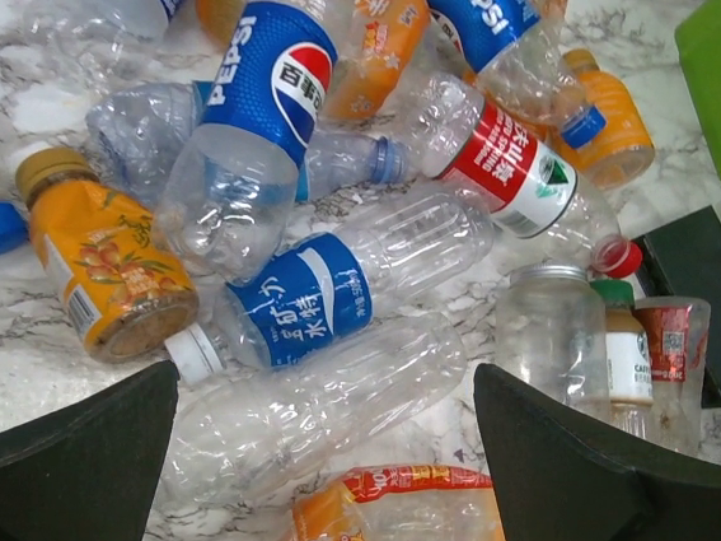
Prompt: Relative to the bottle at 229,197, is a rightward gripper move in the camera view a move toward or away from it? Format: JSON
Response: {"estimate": "away from"}

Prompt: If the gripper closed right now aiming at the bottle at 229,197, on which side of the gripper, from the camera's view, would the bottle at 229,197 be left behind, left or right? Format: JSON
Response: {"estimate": "left"}

